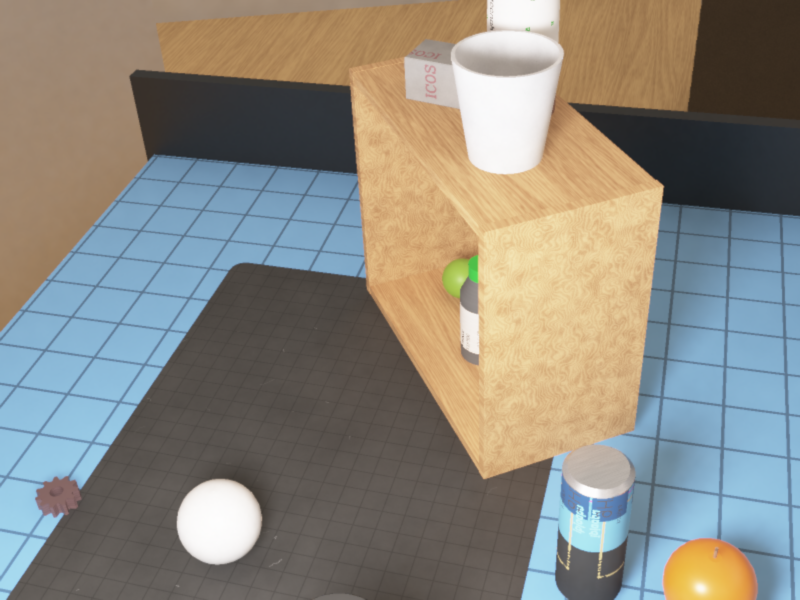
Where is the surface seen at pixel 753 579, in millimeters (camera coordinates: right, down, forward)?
(263, 208, 799)

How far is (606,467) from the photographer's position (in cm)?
78.1

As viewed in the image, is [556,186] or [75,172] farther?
[75,172]

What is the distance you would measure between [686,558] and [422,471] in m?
0.257

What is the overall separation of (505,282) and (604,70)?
2567mm

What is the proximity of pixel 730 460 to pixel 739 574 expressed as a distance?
18.6 centimetres

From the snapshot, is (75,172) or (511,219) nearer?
(511,219)

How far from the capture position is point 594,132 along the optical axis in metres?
0.909

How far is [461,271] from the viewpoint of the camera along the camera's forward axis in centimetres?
112.5

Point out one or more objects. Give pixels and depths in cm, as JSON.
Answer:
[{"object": "gear", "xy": [58, 496], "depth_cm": 94.7}, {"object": "can", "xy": [593, 522], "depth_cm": 78.1}]

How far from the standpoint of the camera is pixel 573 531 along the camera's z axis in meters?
0.797

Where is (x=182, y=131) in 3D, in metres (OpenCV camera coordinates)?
(-0.288, -0.223, 1.420)

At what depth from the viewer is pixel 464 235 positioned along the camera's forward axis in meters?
1.185

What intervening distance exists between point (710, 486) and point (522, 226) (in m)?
0.312

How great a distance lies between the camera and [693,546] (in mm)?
813

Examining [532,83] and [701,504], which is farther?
[701,504]

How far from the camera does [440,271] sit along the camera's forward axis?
119.3 cm

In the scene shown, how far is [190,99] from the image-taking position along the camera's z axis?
1.386m
